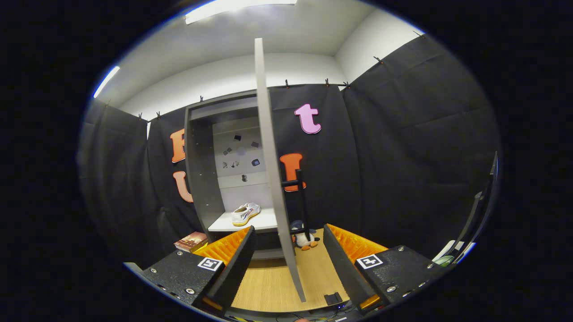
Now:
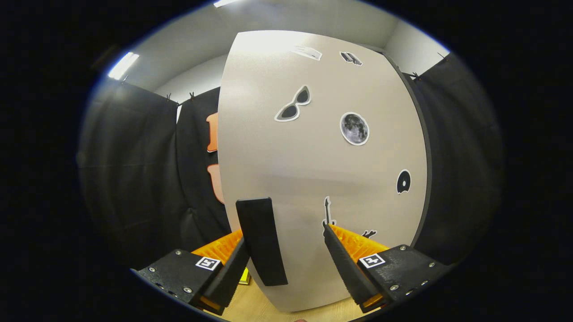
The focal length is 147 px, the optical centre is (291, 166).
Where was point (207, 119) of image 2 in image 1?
[171, 136]
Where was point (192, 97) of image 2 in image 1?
[158, 116]
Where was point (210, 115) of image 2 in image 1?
[174, 132]
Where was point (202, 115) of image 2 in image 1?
[166, 132]
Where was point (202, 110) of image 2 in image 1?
[166, 127]
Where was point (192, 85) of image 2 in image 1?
[156, 101]
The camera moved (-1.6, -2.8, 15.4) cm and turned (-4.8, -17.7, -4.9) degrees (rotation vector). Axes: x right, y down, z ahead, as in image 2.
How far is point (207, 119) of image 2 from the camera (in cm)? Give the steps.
In image 1: (171, 136)
Lens distortion: too large to triangulate
Depth ~ 89.0 cm
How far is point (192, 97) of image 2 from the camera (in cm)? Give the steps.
In image 1: (158, 116)
Lens distortion: too large to triangulate
Depth ~ 90.5 cm
